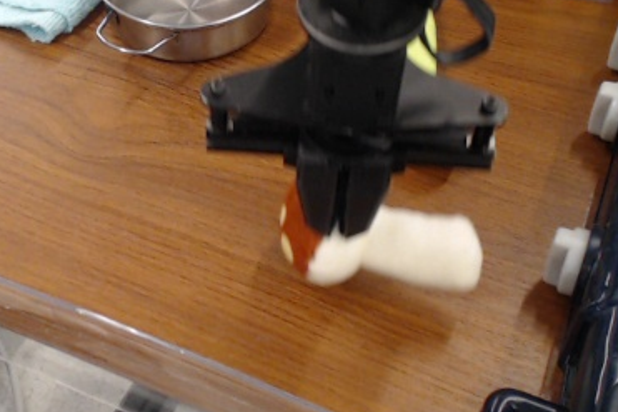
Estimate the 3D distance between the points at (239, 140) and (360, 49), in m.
0.077
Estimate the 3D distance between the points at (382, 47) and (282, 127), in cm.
7.1
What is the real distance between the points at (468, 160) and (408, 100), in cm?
3.4
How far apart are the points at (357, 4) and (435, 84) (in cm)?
6.6
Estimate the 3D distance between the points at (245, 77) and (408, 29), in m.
0.070
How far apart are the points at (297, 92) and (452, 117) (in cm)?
5.2
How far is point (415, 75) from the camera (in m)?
0.348
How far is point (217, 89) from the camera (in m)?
0.346
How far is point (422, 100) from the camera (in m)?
0.341
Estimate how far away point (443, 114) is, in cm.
33.7
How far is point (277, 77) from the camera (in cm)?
34.9
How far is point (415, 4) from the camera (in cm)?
30.1
